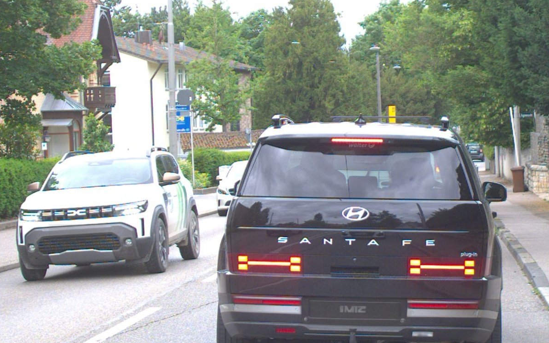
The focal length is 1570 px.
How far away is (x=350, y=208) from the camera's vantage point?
9.50 metres

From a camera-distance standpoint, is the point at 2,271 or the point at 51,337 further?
the point at 2,271

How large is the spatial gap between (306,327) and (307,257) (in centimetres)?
43

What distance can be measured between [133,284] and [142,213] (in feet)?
5.53

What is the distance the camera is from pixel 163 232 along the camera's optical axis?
65.1ft

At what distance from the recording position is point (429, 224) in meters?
9.45

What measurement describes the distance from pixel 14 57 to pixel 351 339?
30475 millimetres

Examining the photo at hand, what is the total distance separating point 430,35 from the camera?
224 ft

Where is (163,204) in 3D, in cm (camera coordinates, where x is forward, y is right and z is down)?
(2006, -142, 42)

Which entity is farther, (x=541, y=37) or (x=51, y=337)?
(x=541, y=37)

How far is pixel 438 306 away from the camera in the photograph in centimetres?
948

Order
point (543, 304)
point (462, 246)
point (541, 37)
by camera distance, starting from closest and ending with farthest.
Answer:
point (462, 246), point (543, 304), point (541, 37)

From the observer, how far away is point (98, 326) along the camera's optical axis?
13696mm

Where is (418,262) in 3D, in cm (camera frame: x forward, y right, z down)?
(947, 87, 54)

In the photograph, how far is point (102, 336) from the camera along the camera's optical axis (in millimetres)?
12835

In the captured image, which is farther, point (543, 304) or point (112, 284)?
point (112, 284)

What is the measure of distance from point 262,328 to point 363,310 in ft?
2.08

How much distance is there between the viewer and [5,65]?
122ft

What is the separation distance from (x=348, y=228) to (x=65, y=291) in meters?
9.40

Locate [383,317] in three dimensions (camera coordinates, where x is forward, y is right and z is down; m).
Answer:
(9.57, 0.66, 0.88)

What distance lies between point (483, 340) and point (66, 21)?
30.5 metres

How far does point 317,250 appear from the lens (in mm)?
9508

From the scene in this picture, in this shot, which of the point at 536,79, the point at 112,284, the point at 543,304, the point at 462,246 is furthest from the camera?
the point at 536,79
